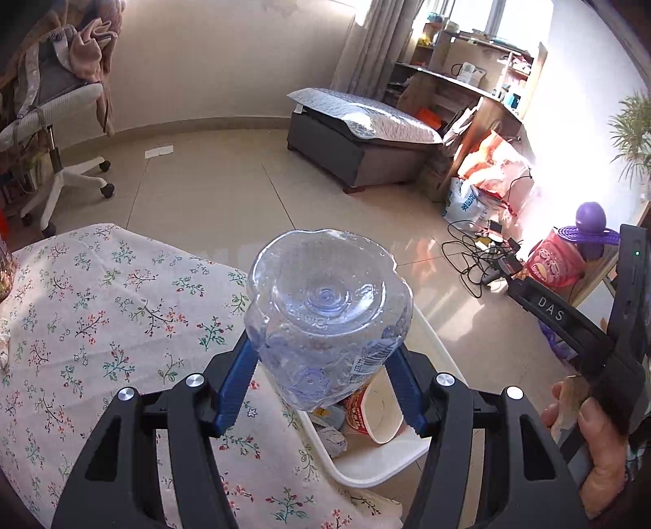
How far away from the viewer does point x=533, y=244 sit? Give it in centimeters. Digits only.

95

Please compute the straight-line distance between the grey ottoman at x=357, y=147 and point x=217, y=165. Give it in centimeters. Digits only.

64

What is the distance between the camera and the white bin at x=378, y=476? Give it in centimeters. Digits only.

18

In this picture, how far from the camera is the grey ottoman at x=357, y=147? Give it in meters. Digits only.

0.91

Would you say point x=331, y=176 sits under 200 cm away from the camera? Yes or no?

Yes.

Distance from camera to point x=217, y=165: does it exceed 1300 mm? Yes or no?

No.

